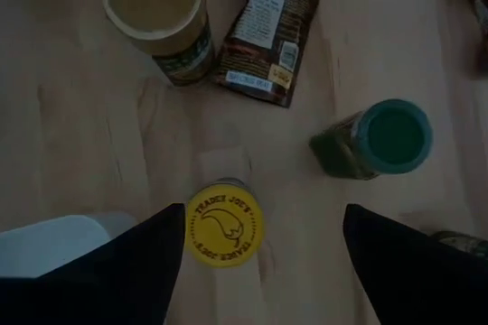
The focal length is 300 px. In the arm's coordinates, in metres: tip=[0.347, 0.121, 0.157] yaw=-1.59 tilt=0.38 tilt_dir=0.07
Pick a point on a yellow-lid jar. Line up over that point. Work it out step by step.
Yellow-lid jar: at (223, 225)
Going straight down, the gripper lands at: (258, 188)
Error right in the picture ≈ -0.023 m
Error up in the picture ≈ -0.014 m
Picture right, in the arm's axes = (cos(yaw), sin(yaw)) = (cos(-1.59), sin(-1.59)) = (-0.019, -1.000)
Picture up, in the arm's axes = (-sin(yaw), cos(yaw)) = (1.000, -0.019)
Move = error right × picture right + error up × picture up = -0.023 × (-0.019, -1.000) + (-0.014) × (1.000, -0.019) = (-0.014, 0.023) m
New position = tip + move = (0.347, 0.121) + (-0.014, 0.023) = (0.333, 0.144) m
Length of the move = √((-0.014)² + 0.023²) = 0.027 m
Lined up already (within 0.02 m)? 0.027 ≥ 0.02, so no
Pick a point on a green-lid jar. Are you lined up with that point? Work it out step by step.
Green-lid jar: at (384, 138)
Going straight down, the gripper lands at: (258, 188)
Error right in the picture ≈ 0.071 m
Error up in the picture ≈ 0.036 m
Picture right, in the arm's axes = (cos(yaw), sin(yaw)) = (cos(-1.59), sin(-1.59)) = (-0.019, -1.000)
Picture up, in the arm's axes = (-sin(yaw), cos(yaw)) = (1.000, -0.019)
Move = error right × picture right + error up × picture up = 0.071 × (-0.019, -1.000) + 0.036 × (1.000, -0.019) = (0.035, -0.072) m
New position = tip + move = (0.347, 0.121) + (0.035, -0.072) = (0.382, 0.049) m
Length of the move = √(0.035² + (-0.072)²) = 0.080 m
Lined up (within 0.02 m)? 0.080 ≥ 0.02, so no
